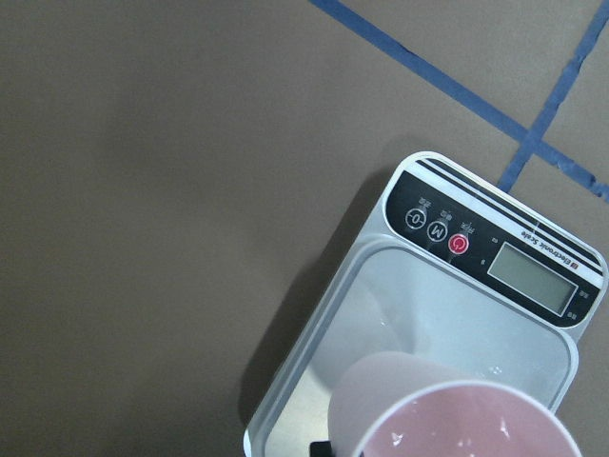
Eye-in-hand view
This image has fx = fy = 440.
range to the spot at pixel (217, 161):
0.254 metres
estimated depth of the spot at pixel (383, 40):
0.260 metres
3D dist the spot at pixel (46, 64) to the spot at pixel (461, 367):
0.285 metres
